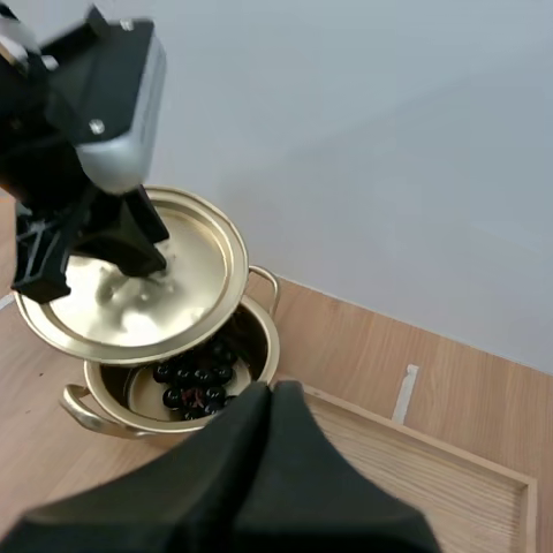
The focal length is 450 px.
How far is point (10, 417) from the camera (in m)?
0.399
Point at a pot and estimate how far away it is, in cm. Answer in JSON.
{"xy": [127, 392], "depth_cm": 40.1}
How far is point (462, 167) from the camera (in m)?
0.393
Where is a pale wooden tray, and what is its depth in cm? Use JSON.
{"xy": [477, 504], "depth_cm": 38.5}
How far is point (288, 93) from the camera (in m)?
0.409
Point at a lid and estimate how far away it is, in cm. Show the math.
Location: (116, 319)
Endpoints: (66, 351), (229, 221)
Size in pixels = sqrt((229 - 66)**2 + (351 - 221)**2) = 208 px
Real size ~ 16.1 cm
Depth = focal length * real size / size in pixels = 450 * 16.1 / 208 = 34.8 cm
